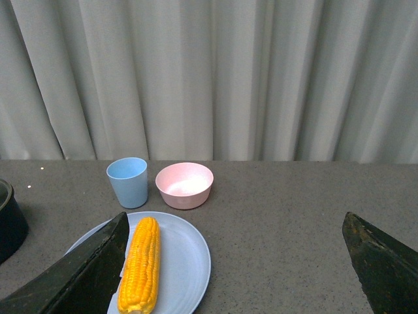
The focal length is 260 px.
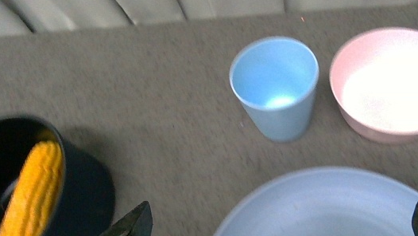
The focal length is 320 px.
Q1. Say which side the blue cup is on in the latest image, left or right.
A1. right

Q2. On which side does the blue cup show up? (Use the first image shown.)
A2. left

